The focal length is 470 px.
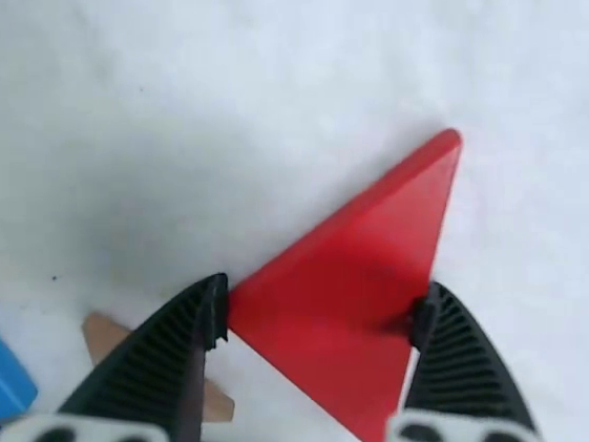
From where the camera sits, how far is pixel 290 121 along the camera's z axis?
9.6cm

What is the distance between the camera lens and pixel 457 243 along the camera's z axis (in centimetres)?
10.7

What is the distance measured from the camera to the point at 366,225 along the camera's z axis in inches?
3.98

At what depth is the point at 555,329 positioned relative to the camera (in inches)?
4.61

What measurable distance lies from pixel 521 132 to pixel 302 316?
0.063 meters

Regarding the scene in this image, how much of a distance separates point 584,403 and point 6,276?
15.4 centimetres

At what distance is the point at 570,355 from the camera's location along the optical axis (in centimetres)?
12.1

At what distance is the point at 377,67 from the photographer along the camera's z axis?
0.294ft

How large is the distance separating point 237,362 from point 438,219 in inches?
2.60

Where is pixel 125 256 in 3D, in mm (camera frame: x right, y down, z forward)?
(-41, 9, 113)

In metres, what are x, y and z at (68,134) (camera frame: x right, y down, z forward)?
(-0.048, -0.018, 0.099)

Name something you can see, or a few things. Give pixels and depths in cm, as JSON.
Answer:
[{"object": "tan triangle", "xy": [103, 335], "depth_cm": 12.4}, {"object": "red triangle", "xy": [352, 311], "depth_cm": 11.5}]

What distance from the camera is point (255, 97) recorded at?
0.094 meters

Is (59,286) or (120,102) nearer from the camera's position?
(120,102)

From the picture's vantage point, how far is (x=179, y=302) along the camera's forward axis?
0.102 metres

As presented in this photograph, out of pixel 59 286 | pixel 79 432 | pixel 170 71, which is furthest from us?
pixel 59 286

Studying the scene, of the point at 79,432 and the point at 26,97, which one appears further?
the point at 26,97
